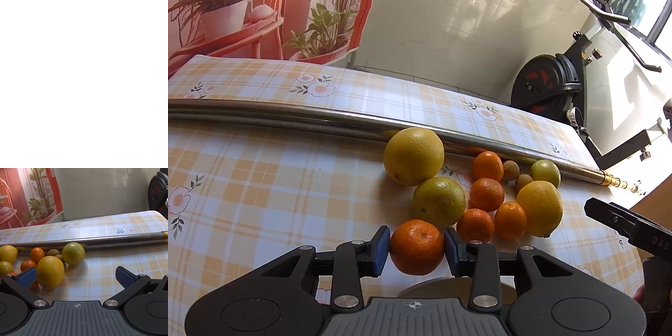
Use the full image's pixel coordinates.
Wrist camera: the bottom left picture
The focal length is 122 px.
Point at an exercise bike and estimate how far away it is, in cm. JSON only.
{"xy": [163, 190], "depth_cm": 70.7}
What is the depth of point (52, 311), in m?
0.05
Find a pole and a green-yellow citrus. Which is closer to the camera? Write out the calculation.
Pole: at (98, 239), depth ≈ 27.2 cm
Green-yellow citrus: at (73, 253), depth ≈ 23.9 cm
Depths: 23.9 < 27.2
Closer to the camera: green-yellow citrus
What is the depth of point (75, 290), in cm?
21.0
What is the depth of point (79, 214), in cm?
141.1
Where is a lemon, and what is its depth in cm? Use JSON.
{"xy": [50, 272], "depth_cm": 19.9}
